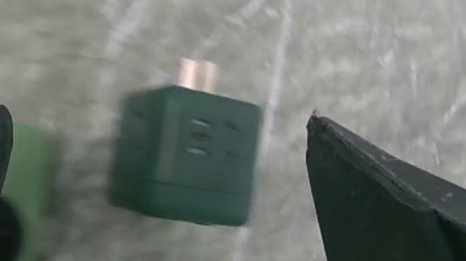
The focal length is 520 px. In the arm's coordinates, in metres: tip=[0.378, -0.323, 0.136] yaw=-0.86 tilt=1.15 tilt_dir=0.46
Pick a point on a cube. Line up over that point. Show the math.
Cube: pixel (187, 156)
Going straight down, the gripper lands at: (49, 140)
Offset right in the picture ≈ 0.046 m
Offset up in the picture ≈ -0.008 m
Picture right, in the arm's axes = (cos(yaw), sin(yaw)) = (cos(-0.86), sin(-0.86)) = (0.652, -0.758)
Picture up, in the arm's axes = (-sin(yaw), cos(yaw)) = (0.758, 0.652)
Move = offset right × picture right + offset up × picture up = 0.046 × (0.652, -0.758) + (-0.008) × (0.758, 0.652) = (0.024, -0.040) m
Goal = tip + move = (0.378, -0.323) + (0.024, -0.040) = (0.402, -0.363) m
Length of the move = √(0.024² + (-0.040)²) = 0.047 m
Lined up already (within 0.02 m)? 0.047 ≥ 0.02, so no
